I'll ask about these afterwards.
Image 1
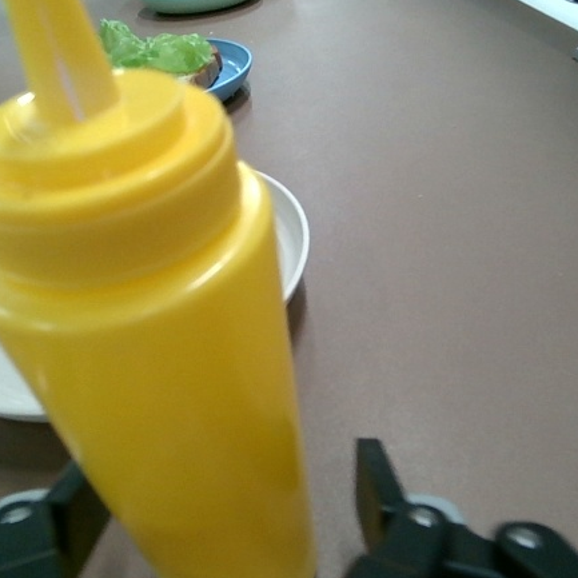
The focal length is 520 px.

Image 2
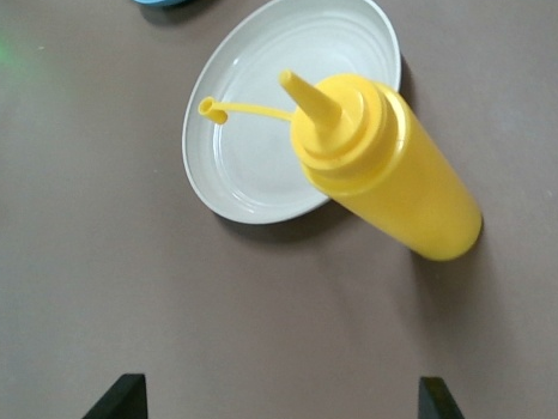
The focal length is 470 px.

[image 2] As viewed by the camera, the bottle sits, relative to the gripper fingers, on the right.
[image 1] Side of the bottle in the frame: left.
